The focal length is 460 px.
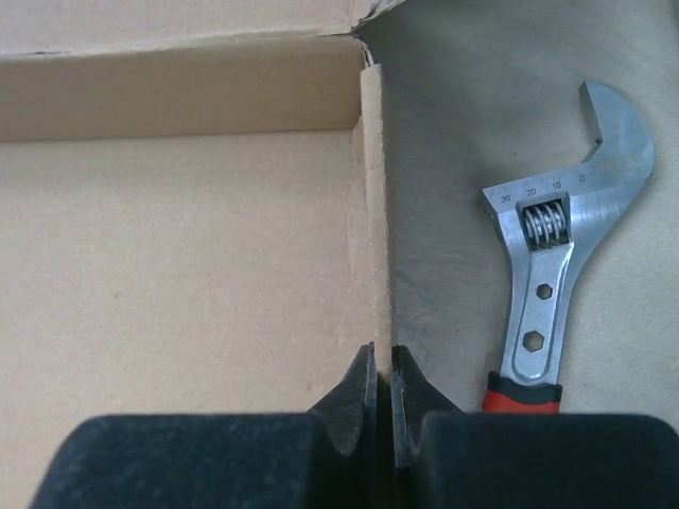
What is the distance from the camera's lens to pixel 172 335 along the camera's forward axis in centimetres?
20.1

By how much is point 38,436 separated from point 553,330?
223 mm

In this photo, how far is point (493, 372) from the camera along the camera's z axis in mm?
183

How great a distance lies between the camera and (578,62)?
184mm

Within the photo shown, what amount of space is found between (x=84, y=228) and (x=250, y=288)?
0.263 feet

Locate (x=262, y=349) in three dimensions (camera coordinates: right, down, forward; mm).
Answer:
(-31, 39, 192)

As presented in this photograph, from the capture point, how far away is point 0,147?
0.22 m

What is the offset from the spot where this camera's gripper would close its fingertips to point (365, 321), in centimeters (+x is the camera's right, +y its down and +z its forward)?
(-0.4, -0.1, 3.8)

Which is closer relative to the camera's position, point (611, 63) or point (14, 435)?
point (611, 63)

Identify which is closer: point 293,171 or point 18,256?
point 293,171

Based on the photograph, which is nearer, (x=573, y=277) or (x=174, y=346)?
(x=573, y=277)

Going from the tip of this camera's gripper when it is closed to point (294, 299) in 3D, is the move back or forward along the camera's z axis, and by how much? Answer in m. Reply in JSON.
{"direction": "forward", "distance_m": 0.044}

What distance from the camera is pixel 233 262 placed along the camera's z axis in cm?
19.8

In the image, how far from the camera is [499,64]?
0.628 ft

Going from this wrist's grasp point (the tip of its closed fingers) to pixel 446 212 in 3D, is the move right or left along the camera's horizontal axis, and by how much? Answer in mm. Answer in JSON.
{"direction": "right", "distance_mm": 31}

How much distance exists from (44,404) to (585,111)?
0.861ft

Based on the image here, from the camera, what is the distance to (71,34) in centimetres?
14.2

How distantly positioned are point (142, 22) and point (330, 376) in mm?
135

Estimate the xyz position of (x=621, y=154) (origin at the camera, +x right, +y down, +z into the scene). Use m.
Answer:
(0.109, -0.039, 0.167)

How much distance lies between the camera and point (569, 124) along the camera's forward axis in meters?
0.18

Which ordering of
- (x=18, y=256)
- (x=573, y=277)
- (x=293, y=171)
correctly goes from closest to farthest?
(x=573, y=277)
(x=293, y=171)
(x=18, y=256)

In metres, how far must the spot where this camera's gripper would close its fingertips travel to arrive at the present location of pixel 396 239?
0.06

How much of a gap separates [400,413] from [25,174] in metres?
0.21

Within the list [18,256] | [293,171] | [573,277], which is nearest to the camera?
[573,277]

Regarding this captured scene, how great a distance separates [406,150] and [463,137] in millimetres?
25

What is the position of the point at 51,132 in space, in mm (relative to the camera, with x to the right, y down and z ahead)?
(-119, -51, 205)

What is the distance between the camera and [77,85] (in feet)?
0.52
